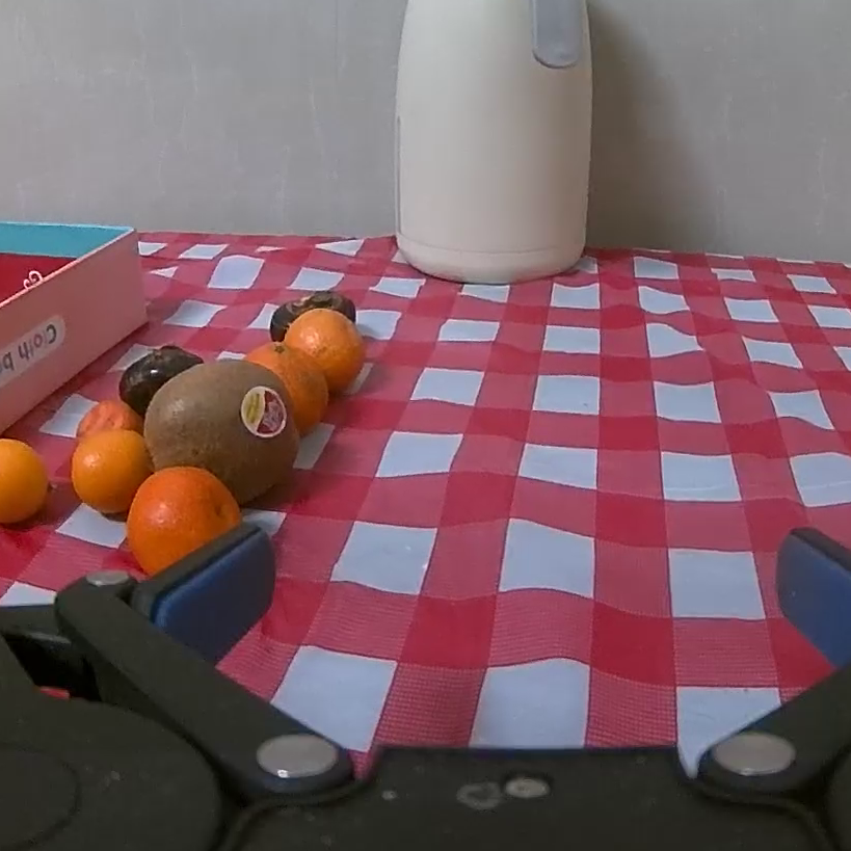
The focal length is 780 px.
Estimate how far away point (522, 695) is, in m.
0.194
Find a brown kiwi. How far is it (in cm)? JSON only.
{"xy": [221, 417], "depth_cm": 24.7}
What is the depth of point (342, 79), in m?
0.578
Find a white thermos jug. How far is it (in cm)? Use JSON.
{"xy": [493, 60], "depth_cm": 43.2}
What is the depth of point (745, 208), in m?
0.597
